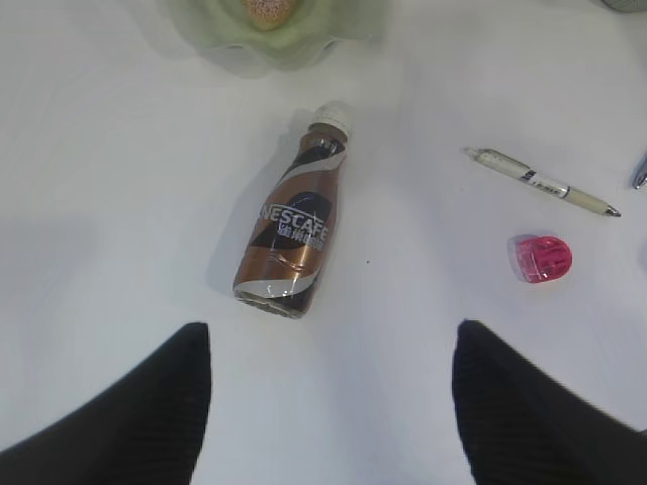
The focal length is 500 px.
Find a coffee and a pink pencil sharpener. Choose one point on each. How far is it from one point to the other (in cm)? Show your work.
Coffee: at (296, 222), depth ≈ 35.0 cm
Pink pencil sharpener: at (543, 258), depth ≈ 41.8 cm
Offset in the image plane ≈ 20.5 cm
Depth offset = 41.8 − 35.0 = 6.8 cm
Total distance = √(offset in the image plane² + depth offset²) = √(20.5² + 6.8²) = 21.6 cm
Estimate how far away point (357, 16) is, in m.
0.46
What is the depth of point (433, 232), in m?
0.42
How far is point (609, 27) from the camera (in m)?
0.49
